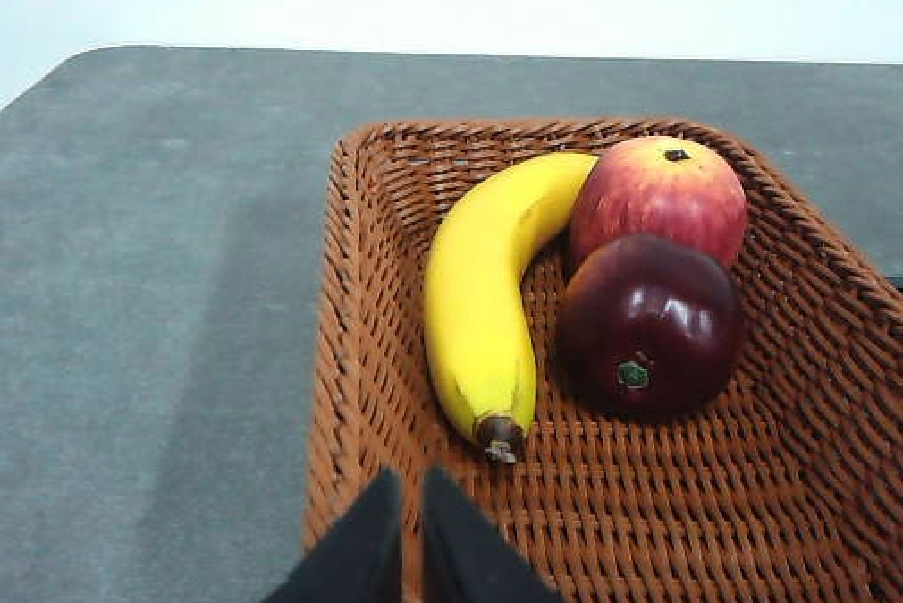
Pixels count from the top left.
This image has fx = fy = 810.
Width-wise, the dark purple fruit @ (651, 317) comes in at 60 millimetres.
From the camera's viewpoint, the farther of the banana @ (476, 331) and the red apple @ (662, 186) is the red apple.
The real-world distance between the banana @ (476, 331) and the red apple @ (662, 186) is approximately 103 millimetres.
